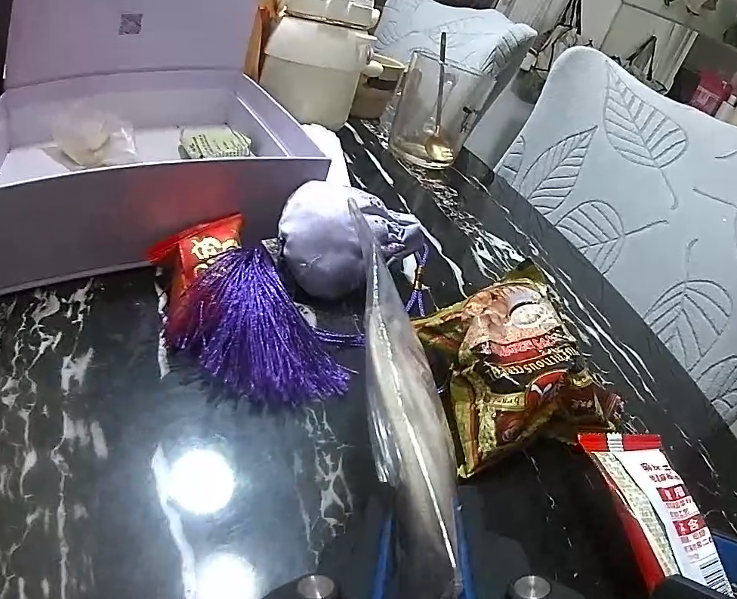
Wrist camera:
<question>If I'm looking through this camera, how far away is the surface at (502, 597) in inches? Format: JSON</question>
<answer>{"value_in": 2.6}</answer>
<question>How far is the surface at (38, 322) from me, looking through this camera in inches? Format: JSON</question>
<answer>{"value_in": 7.1}</answer>
<question>Distance of the surface at (600, 457) from the lens in inches? Format: JSON</question>
<answer>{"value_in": 6.5}</answer>
